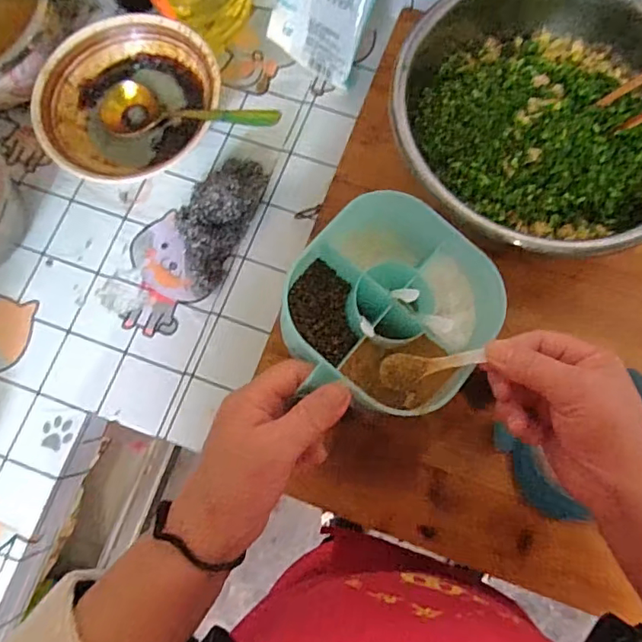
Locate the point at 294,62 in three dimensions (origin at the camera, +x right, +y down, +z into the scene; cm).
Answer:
(-2.9, -28.0, 55.2)

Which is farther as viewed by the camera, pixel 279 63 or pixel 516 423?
pixel 279 63

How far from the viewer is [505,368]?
0.290m

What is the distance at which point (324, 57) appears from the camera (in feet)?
1.690

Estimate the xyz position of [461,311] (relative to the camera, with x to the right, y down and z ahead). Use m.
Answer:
(0.100, -0.007, 0.364)

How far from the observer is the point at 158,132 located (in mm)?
527

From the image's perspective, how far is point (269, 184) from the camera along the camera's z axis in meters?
0.525

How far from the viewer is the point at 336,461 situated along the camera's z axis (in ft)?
1.478

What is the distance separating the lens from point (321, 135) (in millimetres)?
538

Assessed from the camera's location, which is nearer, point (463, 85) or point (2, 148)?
point (463, 85)

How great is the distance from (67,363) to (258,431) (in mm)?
305

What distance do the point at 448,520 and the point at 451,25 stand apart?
0.476 meters

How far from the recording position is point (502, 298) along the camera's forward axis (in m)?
0.333

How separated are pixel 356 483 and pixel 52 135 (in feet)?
1.428

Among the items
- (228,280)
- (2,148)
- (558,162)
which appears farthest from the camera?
(2,148)

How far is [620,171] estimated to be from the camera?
1.323 ft

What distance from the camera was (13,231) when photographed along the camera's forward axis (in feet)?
1.762

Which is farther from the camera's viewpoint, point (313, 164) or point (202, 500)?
point (313, 164)

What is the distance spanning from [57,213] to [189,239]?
15.0 cm

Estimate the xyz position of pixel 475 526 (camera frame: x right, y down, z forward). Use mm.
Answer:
(127, 168, 432)

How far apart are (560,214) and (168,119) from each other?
387 mm

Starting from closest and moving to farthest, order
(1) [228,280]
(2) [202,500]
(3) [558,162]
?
(2) [202,500], (3) [558,162], (1) [228,280]

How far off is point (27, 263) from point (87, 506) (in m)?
0.253
